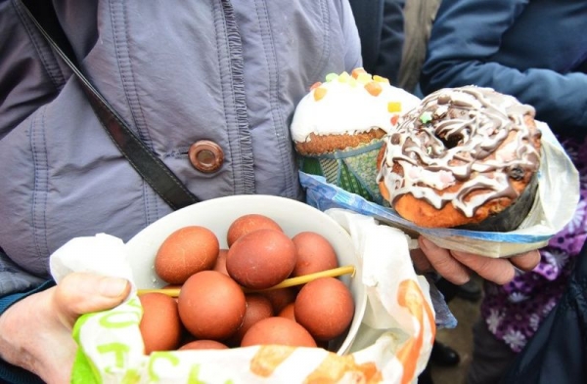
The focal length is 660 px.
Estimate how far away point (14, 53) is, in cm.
54.6
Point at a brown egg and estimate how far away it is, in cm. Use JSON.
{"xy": [278, 333], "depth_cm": 49.3}
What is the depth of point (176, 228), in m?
0.57
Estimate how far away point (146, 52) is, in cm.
54.3
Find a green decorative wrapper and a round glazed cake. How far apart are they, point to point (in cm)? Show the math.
Green decorative wrapper: at (348, 169), depth ≈ 59.7 cm
Round glazed cake: at (463, 160), depth ≈ 52.1 cm
Offset in the image plane ≈ 8.4 cm
Depth offset = 59.7 − 52.1 = 7.6 cm
Total distance = √(offset in the image plane² + depth offset²) = √(8.4² + 7.6²) = 11.3 cm
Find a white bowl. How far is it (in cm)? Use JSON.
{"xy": [226, 216], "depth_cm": 59.0}
